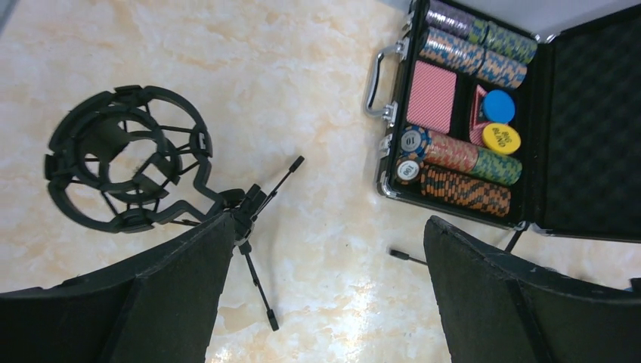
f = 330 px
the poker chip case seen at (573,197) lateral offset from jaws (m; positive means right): 0.313
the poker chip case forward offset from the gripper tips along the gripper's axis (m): 0.168
